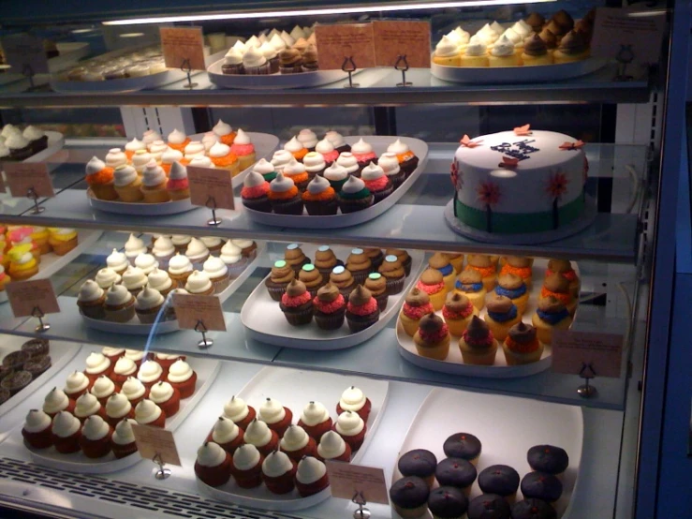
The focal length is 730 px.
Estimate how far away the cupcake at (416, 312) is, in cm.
238.3
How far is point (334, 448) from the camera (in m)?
2.502
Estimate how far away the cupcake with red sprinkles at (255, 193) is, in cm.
233.6
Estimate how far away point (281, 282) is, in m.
2.758
